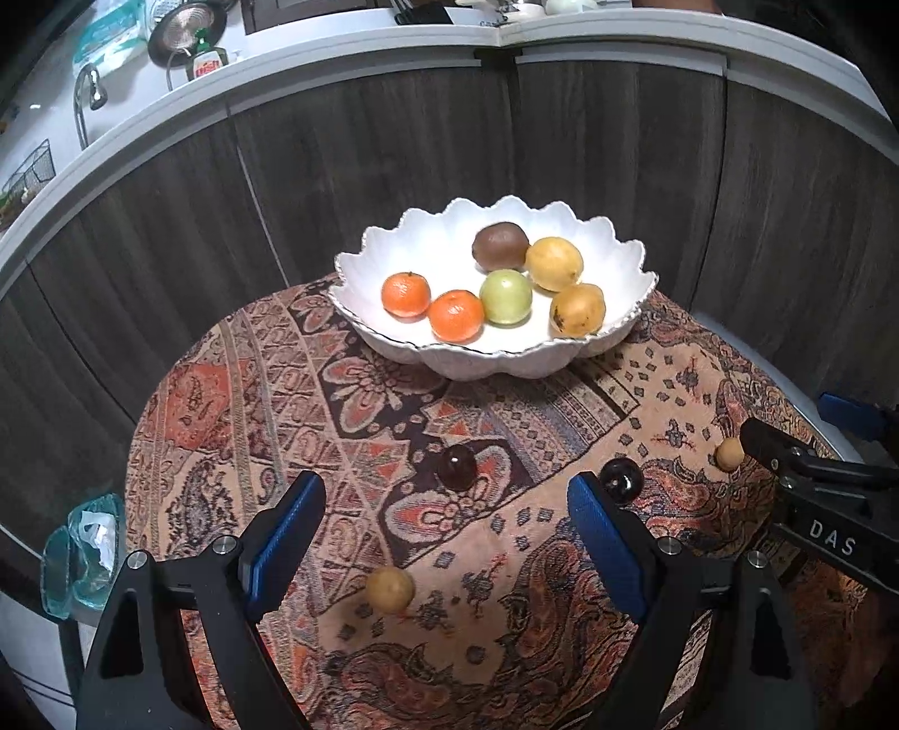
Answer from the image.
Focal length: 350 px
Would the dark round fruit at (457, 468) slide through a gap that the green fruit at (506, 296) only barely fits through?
yes
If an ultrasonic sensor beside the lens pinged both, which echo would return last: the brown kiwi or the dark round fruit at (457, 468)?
the brown kiwi
